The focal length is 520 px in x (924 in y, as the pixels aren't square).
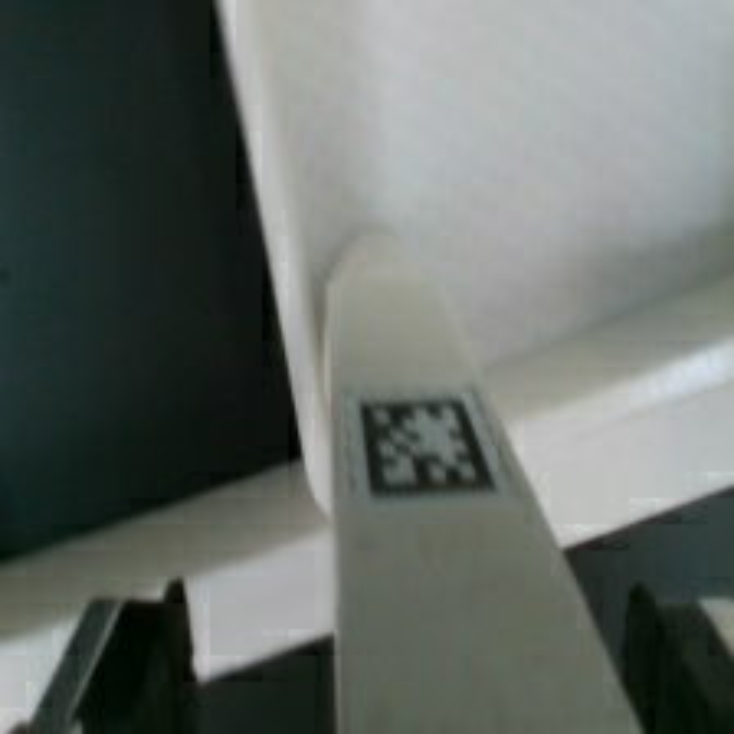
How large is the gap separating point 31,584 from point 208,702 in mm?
67

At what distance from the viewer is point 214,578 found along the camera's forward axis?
155 millimetres

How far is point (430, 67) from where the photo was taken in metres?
0.155

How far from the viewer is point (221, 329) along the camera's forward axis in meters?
0.171

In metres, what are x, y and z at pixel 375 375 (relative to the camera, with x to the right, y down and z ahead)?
(0.001, 0.002, 0.107)

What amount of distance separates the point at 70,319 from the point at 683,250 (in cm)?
20.0

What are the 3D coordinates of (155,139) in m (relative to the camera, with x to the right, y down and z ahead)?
(-0.066, -0.038, 0.157)

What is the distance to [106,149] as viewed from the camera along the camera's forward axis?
157 millimetres

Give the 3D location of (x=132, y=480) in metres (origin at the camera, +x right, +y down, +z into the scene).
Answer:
(-0.083, 0.023, 0.179)

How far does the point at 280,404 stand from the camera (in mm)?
177

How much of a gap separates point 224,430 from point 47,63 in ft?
0.265

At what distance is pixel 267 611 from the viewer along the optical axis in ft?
0.517

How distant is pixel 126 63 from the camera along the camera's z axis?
0.500ft

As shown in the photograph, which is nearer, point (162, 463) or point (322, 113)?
point (322, 113)

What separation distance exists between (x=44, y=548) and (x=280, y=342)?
0.308ft

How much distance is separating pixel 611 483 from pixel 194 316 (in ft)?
0.441

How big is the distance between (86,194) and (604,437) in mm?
162

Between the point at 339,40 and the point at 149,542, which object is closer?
the point at 339,40

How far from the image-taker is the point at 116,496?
0.180m

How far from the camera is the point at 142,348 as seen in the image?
0.559 ft
